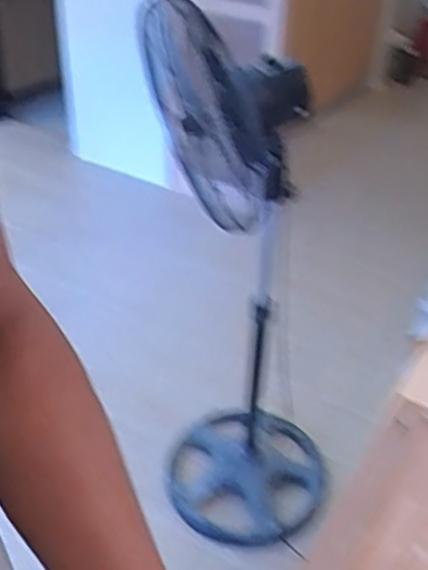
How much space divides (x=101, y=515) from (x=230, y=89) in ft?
2.78

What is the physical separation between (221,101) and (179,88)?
9.5 centimetres

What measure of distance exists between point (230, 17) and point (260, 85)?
1423 mm

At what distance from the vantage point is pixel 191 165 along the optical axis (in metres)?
1.20

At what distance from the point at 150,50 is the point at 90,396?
87.8 centimetres

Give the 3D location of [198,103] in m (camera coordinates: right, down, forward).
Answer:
(-0.029, -0.325, 1.120)

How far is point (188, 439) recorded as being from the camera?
5.832 ft

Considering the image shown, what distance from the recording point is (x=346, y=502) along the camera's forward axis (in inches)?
24.39

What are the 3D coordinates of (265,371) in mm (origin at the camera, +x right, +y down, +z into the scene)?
(149, 251, 1833)

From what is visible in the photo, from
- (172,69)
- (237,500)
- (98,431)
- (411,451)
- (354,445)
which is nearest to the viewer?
(98,431)

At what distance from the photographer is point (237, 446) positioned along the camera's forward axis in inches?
65.59

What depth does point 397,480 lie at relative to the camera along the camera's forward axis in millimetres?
637

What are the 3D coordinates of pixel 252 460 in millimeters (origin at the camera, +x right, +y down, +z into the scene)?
(100, 454, 1637)

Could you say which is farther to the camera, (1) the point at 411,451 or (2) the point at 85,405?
(1) the point at 411,451

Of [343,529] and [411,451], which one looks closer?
[343,529]

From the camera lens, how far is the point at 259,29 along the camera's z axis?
231.8 centimetres

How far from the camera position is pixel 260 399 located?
5.958 ft

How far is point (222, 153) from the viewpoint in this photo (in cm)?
113.2

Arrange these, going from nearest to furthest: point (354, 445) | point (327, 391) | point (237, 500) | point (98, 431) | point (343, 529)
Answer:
point (98, 431) < point (343, 529) < point (237, 500) < point (354, 445) < point (327, 391)

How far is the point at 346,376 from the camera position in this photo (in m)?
2.10

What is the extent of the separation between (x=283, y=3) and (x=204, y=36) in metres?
1.50

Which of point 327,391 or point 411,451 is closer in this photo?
point 411,451

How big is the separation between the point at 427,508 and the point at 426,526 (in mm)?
21
